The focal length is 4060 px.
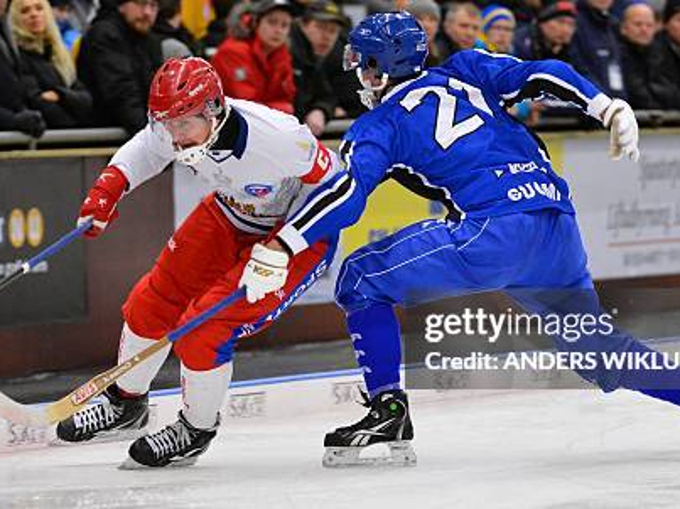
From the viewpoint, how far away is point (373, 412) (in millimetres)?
13446

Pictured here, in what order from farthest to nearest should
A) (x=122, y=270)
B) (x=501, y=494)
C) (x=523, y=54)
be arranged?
(x=523, y=54)
(x=122, y=270)
(x=501, y=494)

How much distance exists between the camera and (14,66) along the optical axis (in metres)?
18.4

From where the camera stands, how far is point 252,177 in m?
13.0

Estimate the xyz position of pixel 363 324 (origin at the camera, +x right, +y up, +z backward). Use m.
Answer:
(0.08, -0.23, -13.25)

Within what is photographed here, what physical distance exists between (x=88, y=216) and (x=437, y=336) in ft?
8.78

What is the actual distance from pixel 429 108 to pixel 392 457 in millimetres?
1170

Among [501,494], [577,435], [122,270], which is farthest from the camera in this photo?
[122,270]

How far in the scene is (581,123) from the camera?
73.2 feet

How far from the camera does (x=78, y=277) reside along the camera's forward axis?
18430 mm

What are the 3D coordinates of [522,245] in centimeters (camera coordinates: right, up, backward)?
(60, 3, -1344)

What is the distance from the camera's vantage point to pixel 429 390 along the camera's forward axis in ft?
56.3

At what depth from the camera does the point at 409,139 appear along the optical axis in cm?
1344

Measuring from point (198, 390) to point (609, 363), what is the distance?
1.43m

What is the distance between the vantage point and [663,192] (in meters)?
23.0

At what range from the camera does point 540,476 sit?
513 inches

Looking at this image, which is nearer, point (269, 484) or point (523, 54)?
point (269, 484)

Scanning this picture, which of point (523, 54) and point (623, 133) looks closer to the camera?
point (623, 133)

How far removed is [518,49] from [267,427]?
22.3 ft

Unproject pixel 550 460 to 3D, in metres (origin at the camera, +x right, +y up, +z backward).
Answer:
(0.71, -0.70, -13.69)

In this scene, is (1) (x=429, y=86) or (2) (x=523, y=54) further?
(2) (x=523, y=54)

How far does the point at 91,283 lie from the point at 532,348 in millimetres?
2217

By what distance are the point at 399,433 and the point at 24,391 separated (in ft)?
12.6
